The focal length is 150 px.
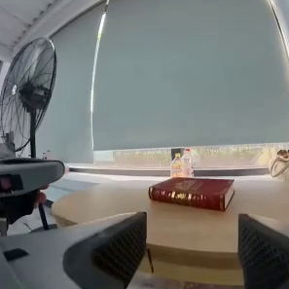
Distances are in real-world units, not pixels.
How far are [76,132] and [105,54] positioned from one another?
84.8cm

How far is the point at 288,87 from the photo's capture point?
0.653 m

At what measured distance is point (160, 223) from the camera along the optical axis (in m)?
0.360

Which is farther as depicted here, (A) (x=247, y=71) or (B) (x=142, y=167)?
(B) (x=142, y=167)

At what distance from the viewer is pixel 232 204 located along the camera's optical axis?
1.267ft

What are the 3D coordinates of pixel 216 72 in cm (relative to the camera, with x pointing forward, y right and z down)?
(90.6, 48.9, -52.7)

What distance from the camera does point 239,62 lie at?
820 millimetres

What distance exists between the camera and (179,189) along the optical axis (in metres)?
0.472

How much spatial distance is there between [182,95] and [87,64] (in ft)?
3.903

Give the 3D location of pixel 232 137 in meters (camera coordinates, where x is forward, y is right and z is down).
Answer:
(0.864, 0.575, -0.046)

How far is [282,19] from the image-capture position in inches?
23.05

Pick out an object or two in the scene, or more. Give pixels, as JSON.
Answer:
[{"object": "darker plain band", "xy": [187, 263]}]

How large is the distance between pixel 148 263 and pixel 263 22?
1575 mm

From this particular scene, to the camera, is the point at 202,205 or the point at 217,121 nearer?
the point at 202,205

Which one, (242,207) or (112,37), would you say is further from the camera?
(112,37)

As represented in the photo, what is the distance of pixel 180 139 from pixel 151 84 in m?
0.514

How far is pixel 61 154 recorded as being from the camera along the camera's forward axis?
69.70 inches

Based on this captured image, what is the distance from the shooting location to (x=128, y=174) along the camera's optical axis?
1418 mm
